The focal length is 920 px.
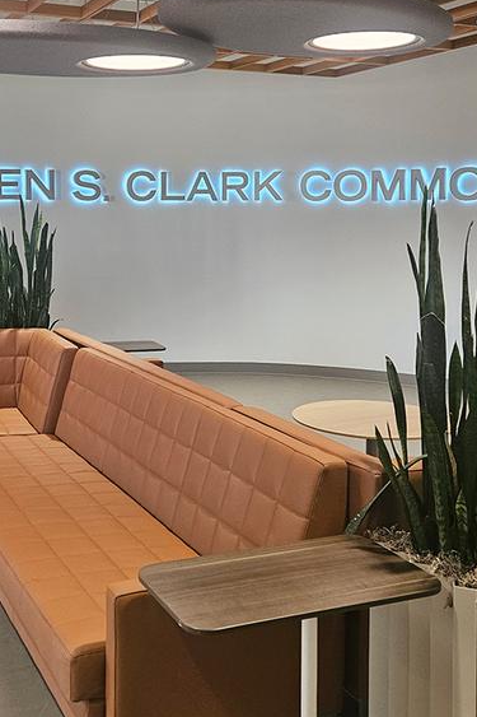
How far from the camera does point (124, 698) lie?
2.18 m

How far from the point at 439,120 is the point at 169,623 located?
6.40m

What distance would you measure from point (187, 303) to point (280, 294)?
88 centimetres

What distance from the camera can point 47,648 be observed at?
2.39m

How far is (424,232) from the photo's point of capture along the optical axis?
7.48 feet

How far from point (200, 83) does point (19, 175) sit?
1888 millimetres

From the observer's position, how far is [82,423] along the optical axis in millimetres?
4129

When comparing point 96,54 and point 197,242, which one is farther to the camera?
point 197,242

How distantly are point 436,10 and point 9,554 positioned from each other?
2.81 metres

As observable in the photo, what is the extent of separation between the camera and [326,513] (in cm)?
238

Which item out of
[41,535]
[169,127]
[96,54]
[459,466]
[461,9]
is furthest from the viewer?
[169,127]

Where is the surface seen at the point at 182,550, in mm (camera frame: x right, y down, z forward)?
(-175, 590, 2898)

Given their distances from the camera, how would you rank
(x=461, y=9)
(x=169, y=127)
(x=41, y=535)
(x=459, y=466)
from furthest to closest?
(x=169, y=127) → (x=461, y=9) → (x=41, y=535) → (x=459, y=466)

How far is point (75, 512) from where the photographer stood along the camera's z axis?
10.7 ft

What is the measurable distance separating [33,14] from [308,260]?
12.1ft

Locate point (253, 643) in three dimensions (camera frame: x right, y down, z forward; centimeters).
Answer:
(4, 71, 236)

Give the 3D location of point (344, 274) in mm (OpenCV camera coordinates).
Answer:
(960, -770, 8459)

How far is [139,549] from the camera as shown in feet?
9.50

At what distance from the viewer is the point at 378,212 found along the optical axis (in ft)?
27.0

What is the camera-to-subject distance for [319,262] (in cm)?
856

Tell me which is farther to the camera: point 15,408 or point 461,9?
point 461,9

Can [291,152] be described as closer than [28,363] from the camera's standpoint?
No

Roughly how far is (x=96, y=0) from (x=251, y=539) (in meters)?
4.05
